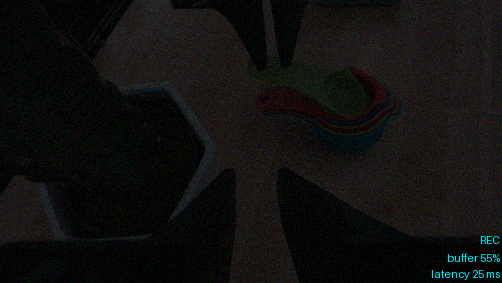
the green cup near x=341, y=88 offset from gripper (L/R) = 0.101 meters to the right
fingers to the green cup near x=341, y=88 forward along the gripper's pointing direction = 0.187 meters
